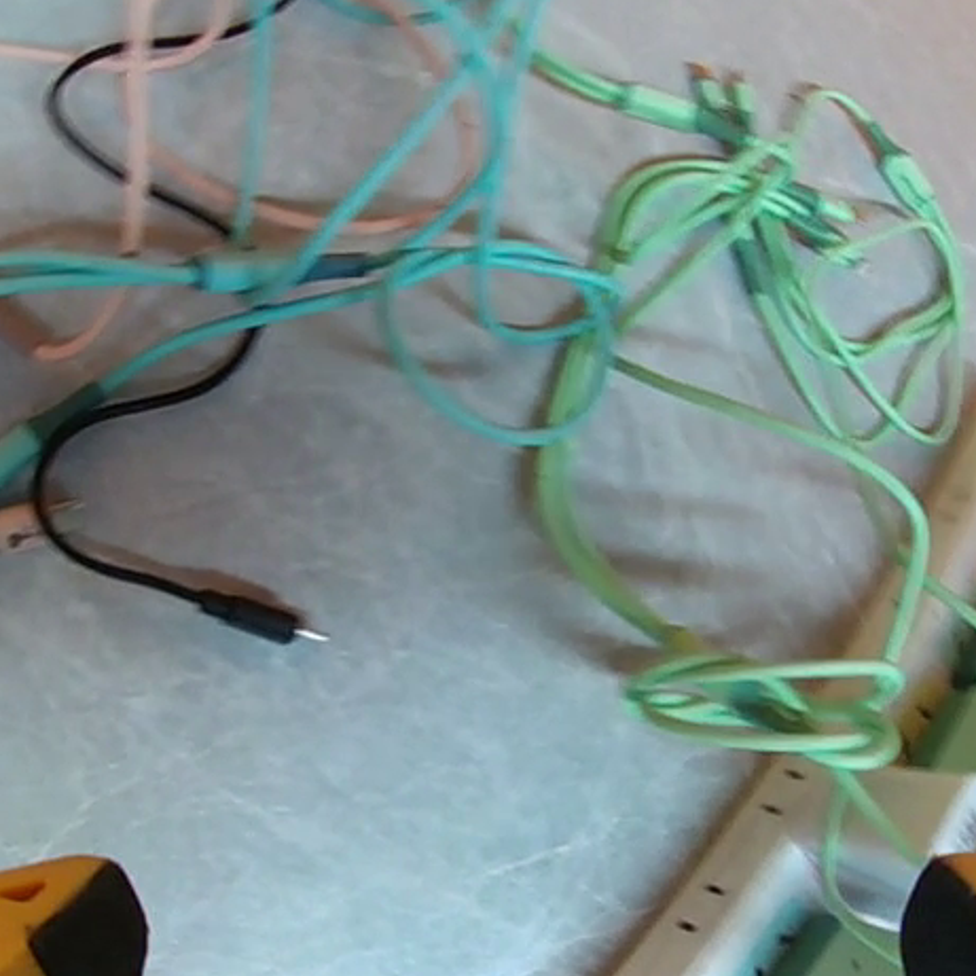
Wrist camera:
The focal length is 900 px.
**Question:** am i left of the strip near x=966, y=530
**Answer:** yes

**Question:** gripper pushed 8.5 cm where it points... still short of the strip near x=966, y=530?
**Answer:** yes

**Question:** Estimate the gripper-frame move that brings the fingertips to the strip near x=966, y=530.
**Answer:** 15.5 cm to the right, 6.1 cm down, 17.3 cm forward

